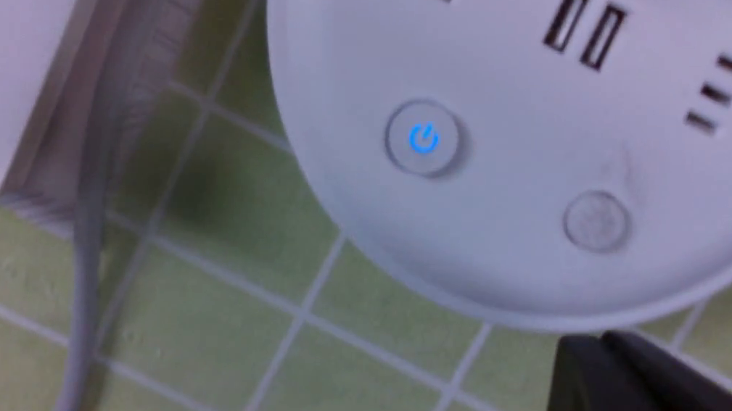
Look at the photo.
How far are the plain button seen at column 595, row 219 and the spot at pixel column 543, row 222 from each other? Reply in plain English. -> Estimated: 1.2 cm.
How far back from the lens is the spot at pixel column 66, row 333? Reply in plain English. -> Its depth is about 18.6 cm.
What is the true 3D distance from the spot at pixel column 75, row 298 to the spot at pixel column 66, row 333? Reply in plain English. -> Somewhere around 1.2 cm.
